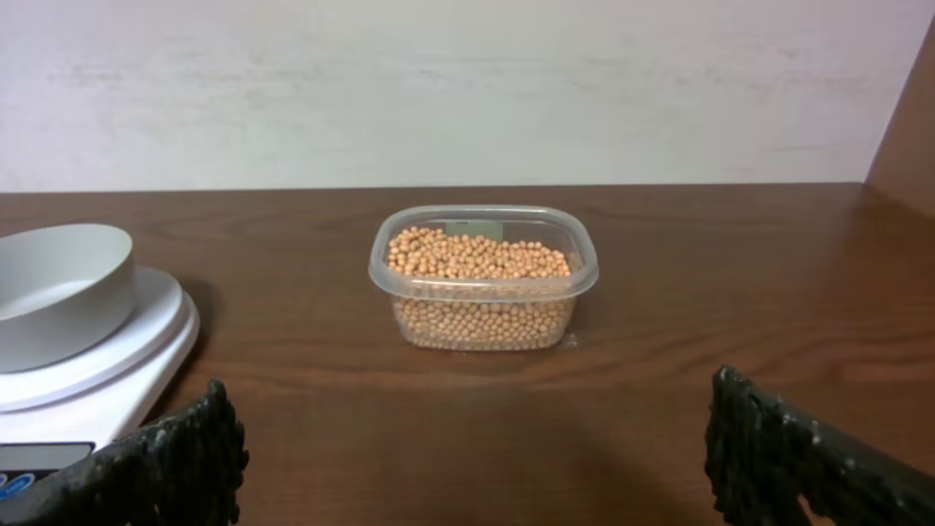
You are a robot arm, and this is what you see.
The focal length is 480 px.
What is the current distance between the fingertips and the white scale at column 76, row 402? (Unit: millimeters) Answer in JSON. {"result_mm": 304}
